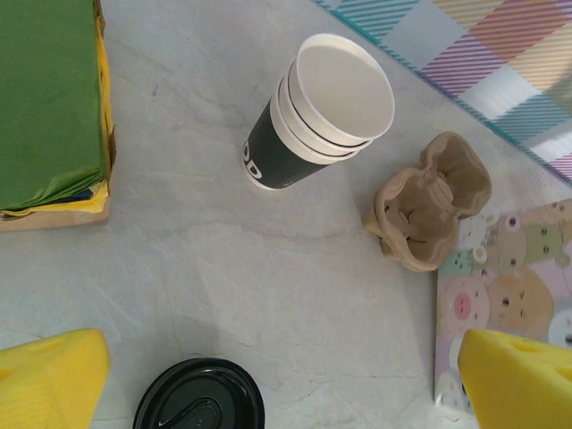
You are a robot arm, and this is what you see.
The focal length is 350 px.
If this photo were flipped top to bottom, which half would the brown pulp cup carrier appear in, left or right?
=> right
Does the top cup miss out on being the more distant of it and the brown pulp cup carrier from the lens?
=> yes
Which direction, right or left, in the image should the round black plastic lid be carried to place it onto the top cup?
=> right
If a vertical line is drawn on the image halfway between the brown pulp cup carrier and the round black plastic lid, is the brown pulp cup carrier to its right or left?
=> right
